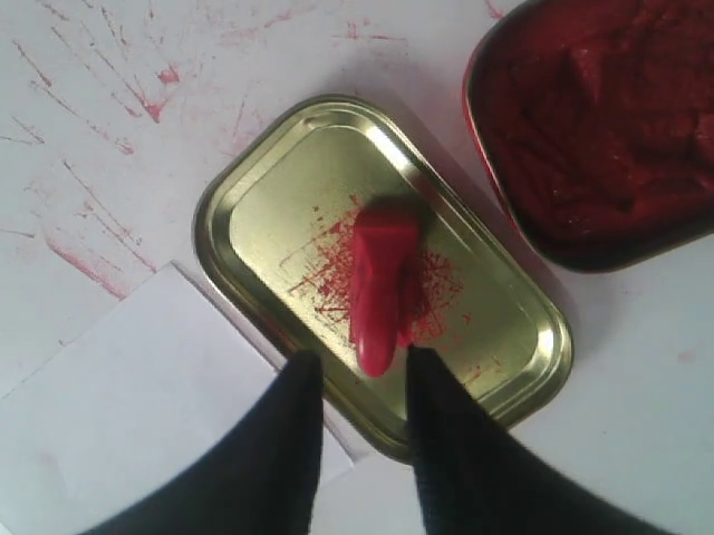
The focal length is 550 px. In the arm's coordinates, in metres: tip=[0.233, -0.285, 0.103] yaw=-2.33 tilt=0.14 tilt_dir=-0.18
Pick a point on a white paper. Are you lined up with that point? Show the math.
White paper: at (123, 411)
Where the gripper would land: (370, 325)
Error right in the picture ≈ -0.103 m
Error up in the picture ≈ -0.062 m
Picture right, in the arm's axes = (cos(yaw), sin(yaw)) = (cos(-2.33), sin(-2.33)) = (-0.688, -0.725)
Picture up, in the arm's axes = (-sin(yaw), cos(yaw)) = (0.725, -0.688)
Move = error right × picture right + error up × picture up = -0.103 × (-0.688, -0.725) + (-0.062) × (0.725, -0.688) = (0.026, 0.117) m
New position = tip + move = (0.233, -0.285) + (0.026, 0.117) = (0.259, -0.168) m
Distance to move = √(0.026² + 0.117²) = 0.120 m
Lined up (within 0.02 m)? 0.120 ≥ 0.02, so no
